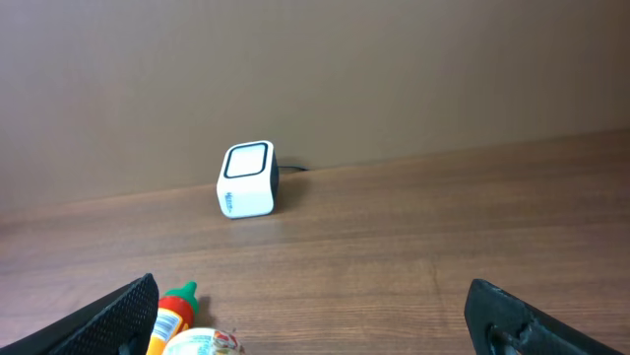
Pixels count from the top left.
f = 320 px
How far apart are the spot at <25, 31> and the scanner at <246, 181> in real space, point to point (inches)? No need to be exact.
20in
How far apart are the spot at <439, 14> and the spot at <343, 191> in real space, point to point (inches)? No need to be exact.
13in
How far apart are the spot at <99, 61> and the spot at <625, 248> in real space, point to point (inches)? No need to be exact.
32in
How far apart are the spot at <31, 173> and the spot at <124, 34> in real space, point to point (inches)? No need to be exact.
16in
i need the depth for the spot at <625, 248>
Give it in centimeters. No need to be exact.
32cm
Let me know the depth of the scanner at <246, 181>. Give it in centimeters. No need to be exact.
50cm
